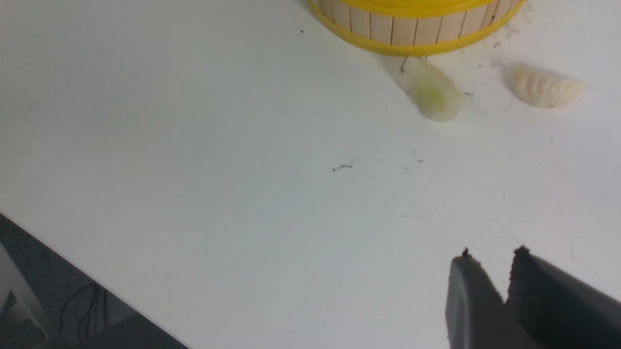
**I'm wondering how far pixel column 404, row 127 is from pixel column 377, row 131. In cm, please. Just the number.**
2.3

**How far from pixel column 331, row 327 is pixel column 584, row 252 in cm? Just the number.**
19.3

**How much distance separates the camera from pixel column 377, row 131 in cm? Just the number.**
37.0

